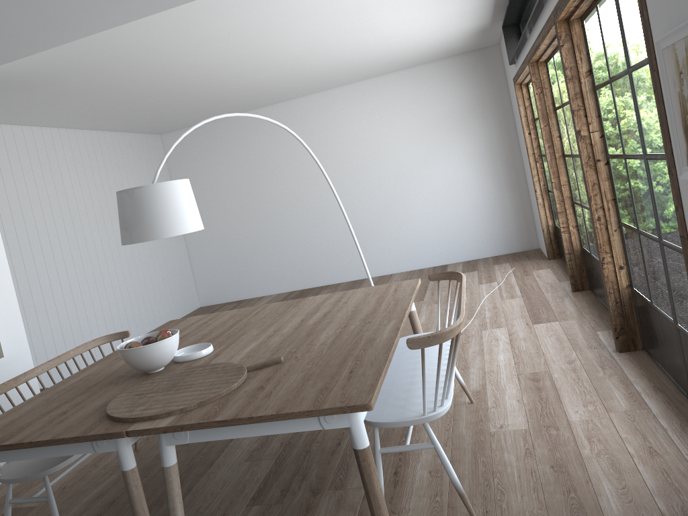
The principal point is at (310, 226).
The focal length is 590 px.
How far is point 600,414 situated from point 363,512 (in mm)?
1373

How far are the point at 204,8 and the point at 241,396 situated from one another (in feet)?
9.31

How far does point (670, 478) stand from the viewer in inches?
95.6

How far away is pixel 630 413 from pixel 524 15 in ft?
14.3

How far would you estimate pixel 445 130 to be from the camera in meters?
8.33

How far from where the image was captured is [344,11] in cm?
489

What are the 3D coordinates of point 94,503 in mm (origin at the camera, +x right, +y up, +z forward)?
(-1216, -1573, 3367)

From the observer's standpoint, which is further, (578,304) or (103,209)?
(103,209)

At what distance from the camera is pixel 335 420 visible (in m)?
2.04

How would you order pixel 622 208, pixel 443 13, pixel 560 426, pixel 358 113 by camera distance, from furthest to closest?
pixel 358 113 → pixel 443 13 → pixel 622 208 → pixel 560 426

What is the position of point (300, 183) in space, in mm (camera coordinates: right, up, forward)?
(-139, 640, 8960)

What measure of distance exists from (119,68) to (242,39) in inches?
42.7

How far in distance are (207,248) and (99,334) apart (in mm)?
2708

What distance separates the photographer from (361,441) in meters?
2.03

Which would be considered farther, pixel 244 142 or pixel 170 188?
pixel 244 142

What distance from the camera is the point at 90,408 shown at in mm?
2587

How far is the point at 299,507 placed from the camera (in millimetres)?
2838

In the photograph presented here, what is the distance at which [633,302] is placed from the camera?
3.80 meters

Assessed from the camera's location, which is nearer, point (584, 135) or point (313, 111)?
point (584, 135)

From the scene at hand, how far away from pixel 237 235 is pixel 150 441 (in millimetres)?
5358

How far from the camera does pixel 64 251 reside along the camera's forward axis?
6.80m

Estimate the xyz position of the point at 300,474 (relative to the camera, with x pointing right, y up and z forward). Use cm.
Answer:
(-4, -133, 317)

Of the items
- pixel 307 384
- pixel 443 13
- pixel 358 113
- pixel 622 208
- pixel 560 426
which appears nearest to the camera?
pixel 307 384
